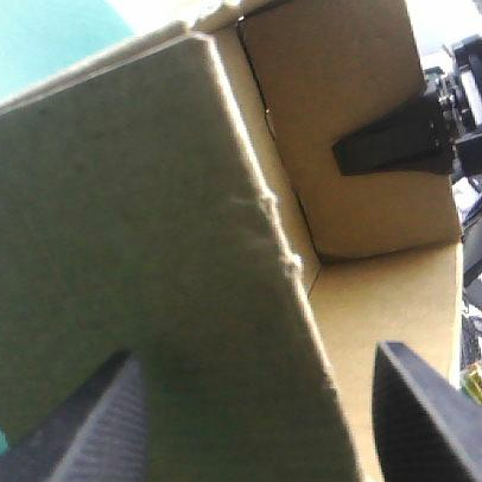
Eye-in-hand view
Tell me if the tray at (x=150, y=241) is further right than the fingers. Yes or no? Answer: No.
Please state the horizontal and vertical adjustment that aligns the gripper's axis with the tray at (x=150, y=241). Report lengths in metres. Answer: Go 0.022 metres left and 0.030 metres up.
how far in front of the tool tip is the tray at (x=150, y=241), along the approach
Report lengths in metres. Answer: 0.007 metres from the fingertips.
